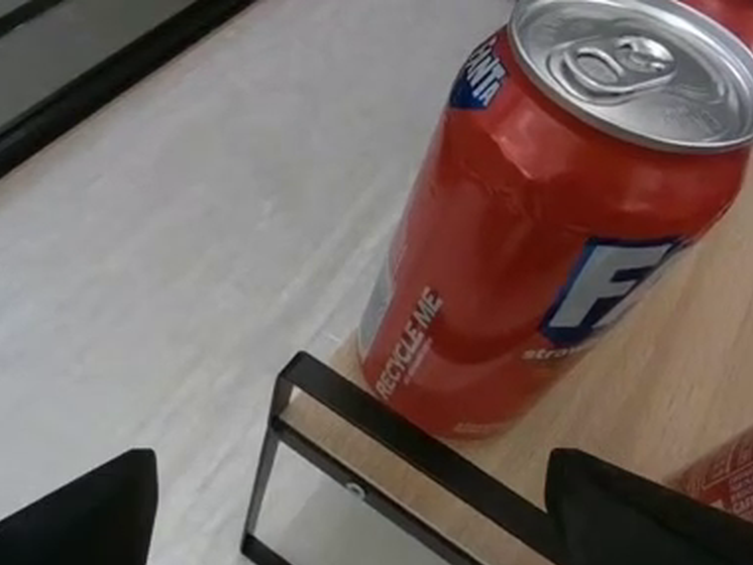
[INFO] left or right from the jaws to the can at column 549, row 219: right
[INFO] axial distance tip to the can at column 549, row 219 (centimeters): 3.2
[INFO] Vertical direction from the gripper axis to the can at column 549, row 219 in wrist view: up
